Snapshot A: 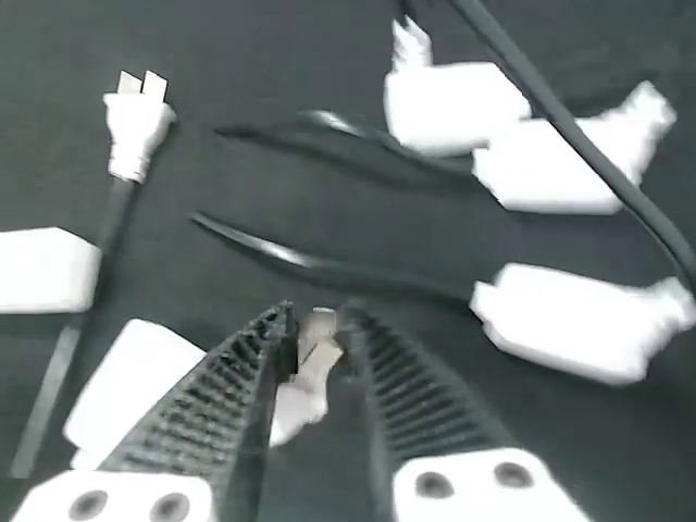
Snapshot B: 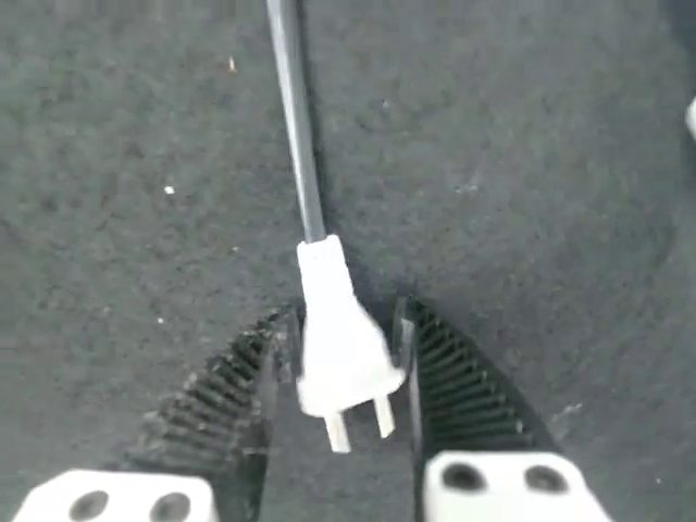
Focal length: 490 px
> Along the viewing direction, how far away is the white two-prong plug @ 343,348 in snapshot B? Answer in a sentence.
The white two-prong plug @ 343,348 in snapshot B is at a depth of 11.0 cm.
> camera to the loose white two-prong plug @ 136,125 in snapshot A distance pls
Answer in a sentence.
Measured from the camera, the loose white two-prong plug @ 136,125 in snapshot A is 22.6 cm away.
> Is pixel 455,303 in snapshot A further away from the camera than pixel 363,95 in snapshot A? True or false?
False.
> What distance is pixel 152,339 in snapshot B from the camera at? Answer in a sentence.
The range from the camera to pixel 152,339 in snapshot B is 12.0 cm.
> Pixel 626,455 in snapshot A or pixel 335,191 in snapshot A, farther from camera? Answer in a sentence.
From the camera's viewpoint, the farther of pixel 626,455 in snapshot A and pixel 335,191 in snapshot A is pixel 335,191 in snapshot A.
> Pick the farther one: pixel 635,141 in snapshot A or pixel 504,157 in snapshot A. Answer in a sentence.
Comparing pixel 635,141 in snapshot A with pixel 504,157 in snapshot A, the object at greater depth is pixel 504,157 in snapshot A.
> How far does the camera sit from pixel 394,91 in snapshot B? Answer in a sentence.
Looking through the camera, pixel 394,91 in snapshot B is about 10.1 cm away.
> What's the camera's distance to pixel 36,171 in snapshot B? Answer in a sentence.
The depth at pixel 36,171 in snapshot B is 10.5 cm.
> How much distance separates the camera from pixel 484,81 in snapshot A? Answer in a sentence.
Along the camera's viewing axis, pixel 484,81 in snapshot A is 20.4 cm out.
